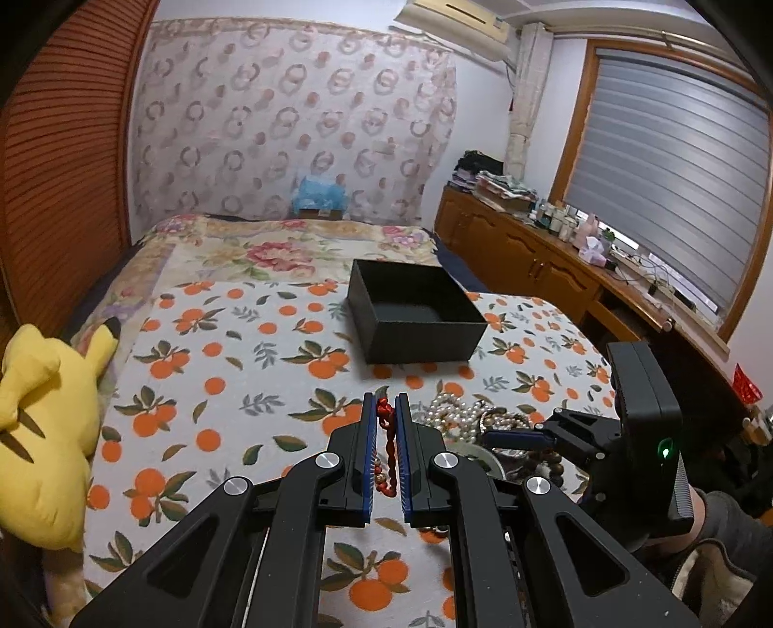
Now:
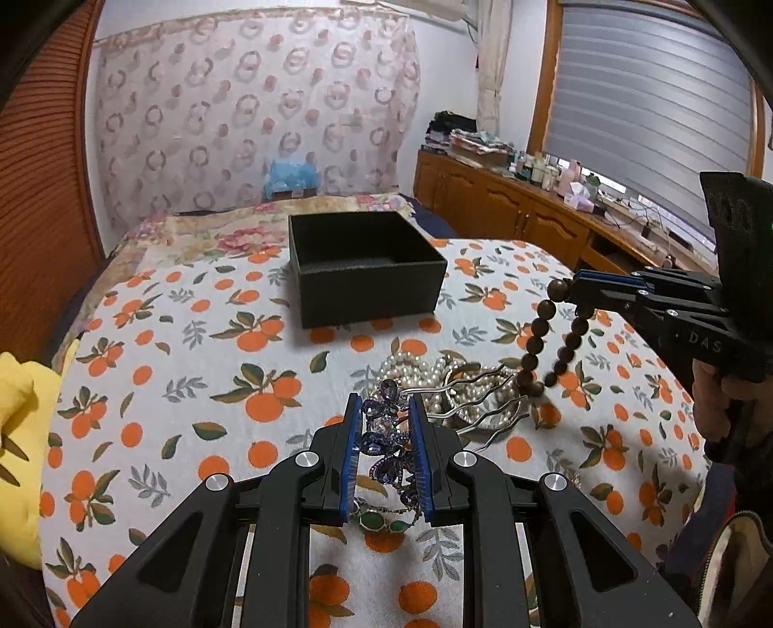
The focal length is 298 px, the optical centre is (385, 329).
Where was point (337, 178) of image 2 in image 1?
[363, 203]
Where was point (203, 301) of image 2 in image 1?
[270, 324]
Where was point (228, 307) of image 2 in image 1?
[295, 334]
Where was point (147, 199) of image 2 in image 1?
[176, 193]
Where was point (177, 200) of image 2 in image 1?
[205, 200]
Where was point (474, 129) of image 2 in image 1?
[500, 172]
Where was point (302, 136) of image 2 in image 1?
[335, 157]
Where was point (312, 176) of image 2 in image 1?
[340, 198]
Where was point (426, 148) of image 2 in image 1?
[452, 184]
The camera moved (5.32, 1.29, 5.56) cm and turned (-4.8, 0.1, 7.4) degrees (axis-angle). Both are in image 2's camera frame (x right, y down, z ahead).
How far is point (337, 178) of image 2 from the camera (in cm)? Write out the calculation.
In image 1: (363, 203)
Lens distortion: too large to triangulate
Depth ~ 194.6 cm
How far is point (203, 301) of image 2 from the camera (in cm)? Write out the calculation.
In image 1: (270, 324)
Lens distortion: too large to triangulate
Depth ~ 26.1 cm
